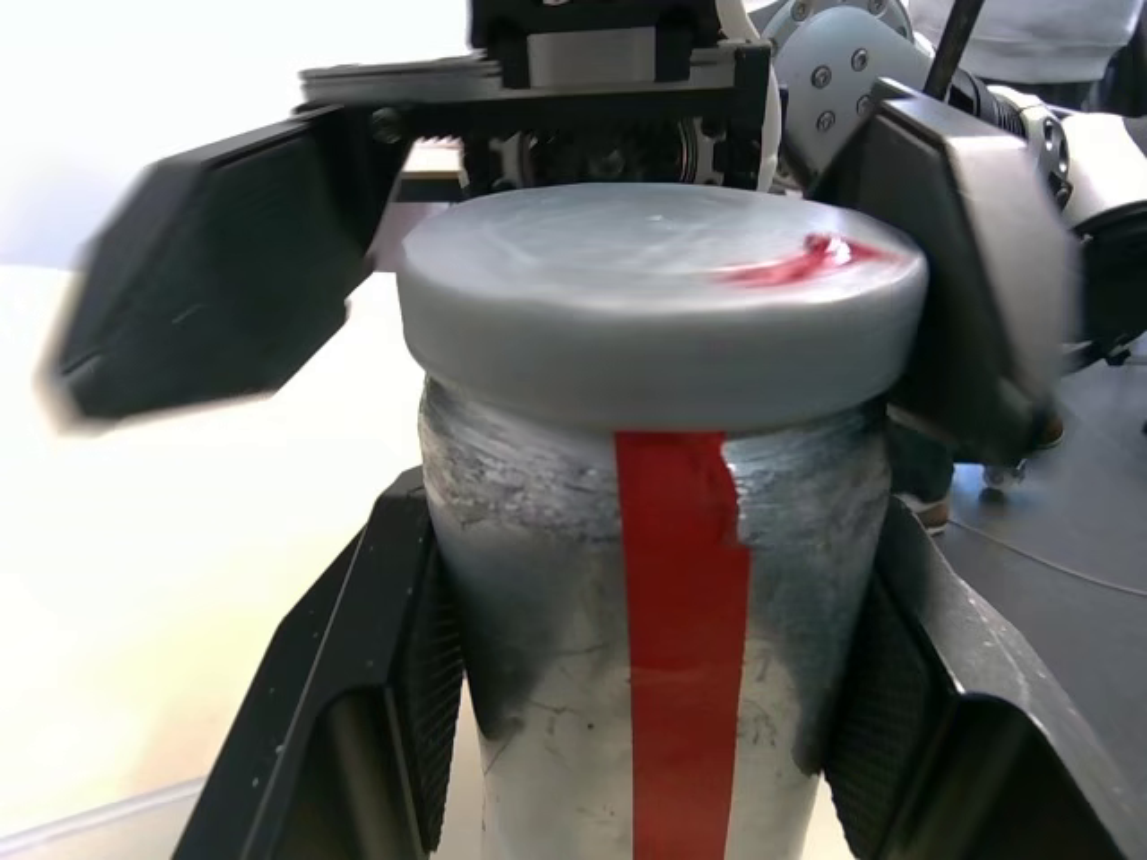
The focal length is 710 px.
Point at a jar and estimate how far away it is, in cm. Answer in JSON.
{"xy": [653, 645], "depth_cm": 6.2}
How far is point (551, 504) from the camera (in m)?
0.059
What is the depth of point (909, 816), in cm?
6.2
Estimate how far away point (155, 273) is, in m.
0.062
